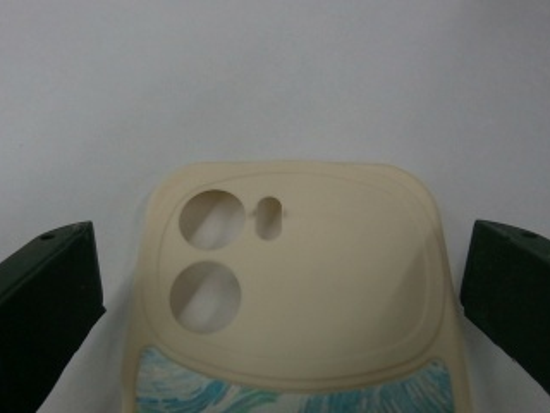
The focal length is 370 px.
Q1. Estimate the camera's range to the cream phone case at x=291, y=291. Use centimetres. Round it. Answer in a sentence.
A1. From where the picture was taken, the cream phone case at x=291, y=291 is about 10 centimetres away.

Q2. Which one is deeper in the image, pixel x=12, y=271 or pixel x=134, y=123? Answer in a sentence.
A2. Of the two, pixel x=134, y=123 and pixel x=12, y=271, the farther is pixel x=134, y=123.

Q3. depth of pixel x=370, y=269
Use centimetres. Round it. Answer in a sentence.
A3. Measured from the camera, pixel x=370, y=269 is 10 centimetres away.

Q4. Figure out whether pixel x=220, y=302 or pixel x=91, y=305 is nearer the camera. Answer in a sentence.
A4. Of pixel x=91, y=305 and pixel x=220, y=302, nearest the camera position is pixel x=91, y=305.

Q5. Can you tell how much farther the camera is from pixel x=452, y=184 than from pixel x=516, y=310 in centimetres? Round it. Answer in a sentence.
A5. From the viewpoint, pixel x=452, y=184 is farther than pixel x=516, y=310 by approximately 5 centimetres.

